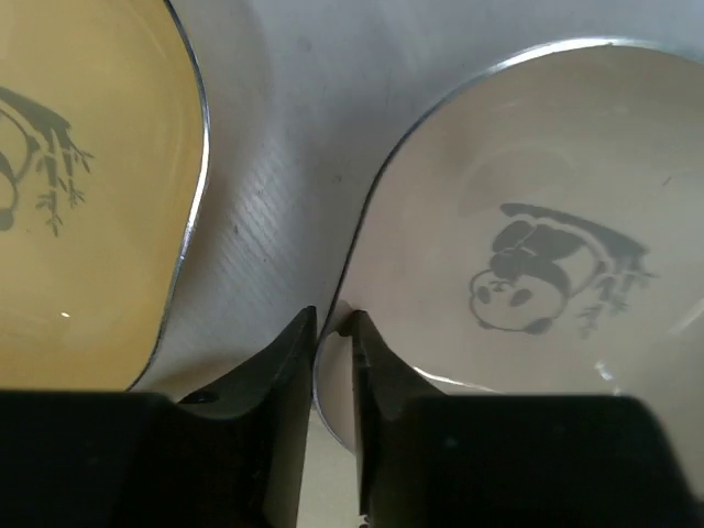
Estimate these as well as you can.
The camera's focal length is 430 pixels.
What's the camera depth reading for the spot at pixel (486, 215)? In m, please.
0.141 metres
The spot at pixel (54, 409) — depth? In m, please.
0.033 metres
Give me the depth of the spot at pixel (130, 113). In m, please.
0.128 metres
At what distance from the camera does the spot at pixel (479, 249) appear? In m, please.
0.146 metres
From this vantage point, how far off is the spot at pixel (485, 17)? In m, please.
0.122 metres
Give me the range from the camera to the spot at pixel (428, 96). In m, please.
0.129 metres
